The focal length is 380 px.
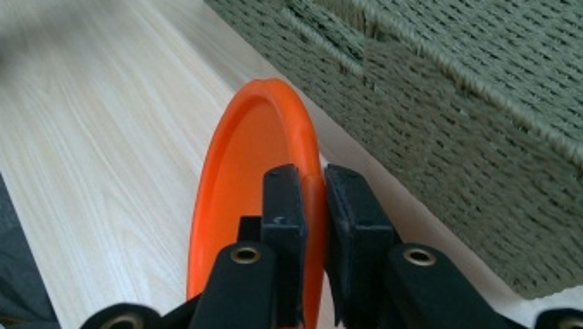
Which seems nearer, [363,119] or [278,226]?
[278,226]

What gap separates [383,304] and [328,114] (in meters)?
0.238

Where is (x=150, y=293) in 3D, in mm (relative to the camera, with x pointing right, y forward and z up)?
(-98, 255, -90)

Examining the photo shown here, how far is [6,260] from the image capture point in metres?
0.366

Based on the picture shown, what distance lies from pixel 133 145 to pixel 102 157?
0.029 meters

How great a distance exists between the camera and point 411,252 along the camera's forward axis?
7.2 cm

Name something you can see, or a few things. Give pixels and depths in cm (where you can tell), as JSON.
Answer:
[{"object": "plate", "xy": [240, 171]}, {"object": "basket wall", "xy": [459, 97], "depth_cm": 17.1}]

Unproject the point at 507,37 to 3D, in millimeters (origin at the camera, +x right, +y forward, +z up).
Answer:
(176, 314, 104)

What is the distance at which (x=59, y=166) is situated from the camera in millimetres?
315

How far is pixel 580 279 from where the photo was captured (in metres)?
0.178

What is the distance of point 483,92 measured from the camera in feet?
0.517

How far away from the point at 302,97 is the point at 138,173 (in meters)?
0.150

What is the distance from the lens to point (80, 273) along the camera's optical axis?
26.8 cm

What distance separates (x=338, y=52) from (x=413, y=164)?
0.084 m

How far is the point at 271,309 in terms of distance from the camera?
5.7 centimetres

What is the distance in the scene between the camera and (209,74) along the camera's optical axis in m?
0.341

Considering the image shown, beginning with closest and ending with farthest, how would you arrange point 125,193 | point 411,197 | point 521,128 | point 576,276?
point 521,128, point 576,276, point 411,197, point 125,193

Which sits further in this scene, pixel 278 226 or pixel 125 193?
pixel 125 193
